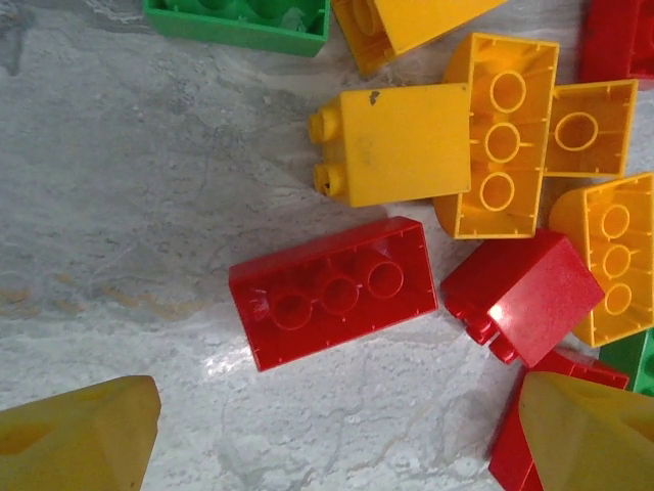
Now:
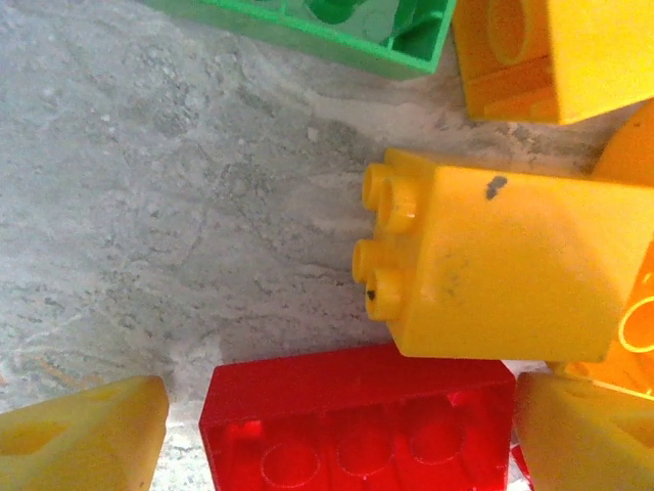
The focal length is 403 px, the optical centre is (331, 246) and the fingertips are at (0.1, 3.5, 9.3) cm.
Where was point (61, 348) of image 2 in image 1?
[119, 275]
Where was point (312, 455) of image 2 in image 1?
[305, 301]
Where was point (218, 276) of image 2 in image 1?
[221, 205]
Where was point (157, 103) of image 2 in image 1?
[167, 94]
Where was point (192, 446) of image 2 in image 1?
[221, 341]
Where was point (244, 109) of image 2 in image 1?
[222, 90]
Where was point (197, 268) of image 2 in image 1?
[206, 201]
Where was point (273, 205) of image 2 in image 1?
[250, 149]
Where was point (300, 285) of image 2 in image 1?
[277, 203]
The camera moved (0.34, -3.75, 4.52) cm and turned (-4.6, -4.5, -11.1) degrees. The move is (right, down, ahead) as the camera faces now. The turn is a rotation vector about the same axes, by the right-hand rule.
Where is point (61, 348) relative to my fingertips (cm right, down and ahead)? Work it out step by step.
Same point in image 1: (119, 275)
Lens distortion: small
Corrected for the turn = (119, 275) rotated by (4.6, 4.5, 11.1) degrees = (159, 205)
Disparity in y = 205 - 348 = -143 px
Pixels from centre = 205 - 246 = -41 px
Depth = (focal length × move down - pixels from centre × move ahead) / disparity = (403 × (-3.75) - (-41) × 4.52) / (-143) = (-1511.25 - (-185.32)) / (-143) = -1325.93 / (-143) = 9.3 cm
Right of the camera = (x - centre x) × depth / focal length = (61 - 331) × 9.3 / 403 = -6.2 cm
Down from the camera = (y - centre y) × depth / focal length = (348 - 246) × 9.3 / 403 = 2.4 cm
From the fingertips = (right, down, depth) - fingertips = (-6.2, 2.4, 9.3) - (0.1, 3.5, 9.3) = (-6.3, -1.1, 0.0) cm
Between the fingers? no
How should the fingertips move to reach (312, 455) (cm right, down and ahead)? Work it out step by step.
Same point in image 1: (305, 301)
Lens distortion: small
Corrected for the turn = (305, 301) rotated by (4.6, 4.5, 11.1) degrees = (330, 265)
Disparity in y = 265 - 455 = -190 px
Pixels from centre = 265 - 246 = 19 px
Depth = (focal length × move down - pixels from centre × move ahead) / disparity = (403 × (-3.75) - 19 × 4.52) / (-190) = (-1511.25 - 85.88) / (-190) = -1597.13 / (-190) = 8.4 cm
Right of the camera = (x - centre x) × depth / focal length = (312 - 331) × 8.4 / 403 = -0.4 cm
Down from the camera = (y - centre y) × depth / focal length = (455 - 246) × 8.4 / 403 = 4.4 cm
From the fingertips = (right, down, depth) - fingertips = (-0.4, 4.4, 8.4) - (0.1, 3.5, 9.3) = (-0.5, 0.9, -0.9) cm
Between the fingers? yes
